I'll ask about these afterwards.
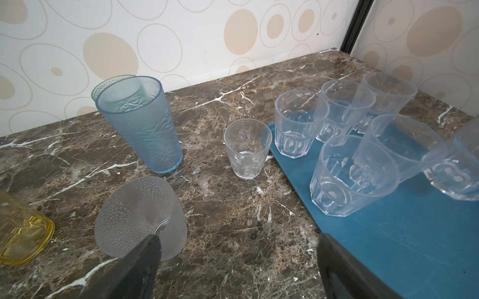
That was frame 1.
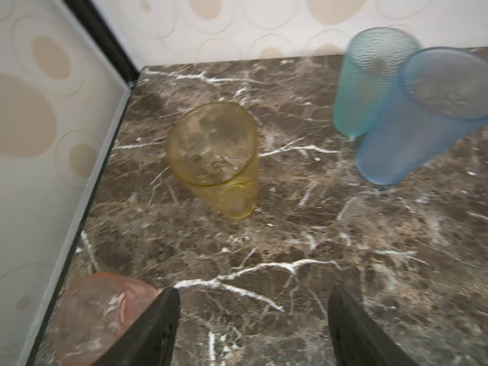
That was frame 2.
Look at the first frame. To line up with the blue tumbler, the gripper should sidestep left.
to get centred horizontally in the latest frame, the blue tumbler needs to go left.
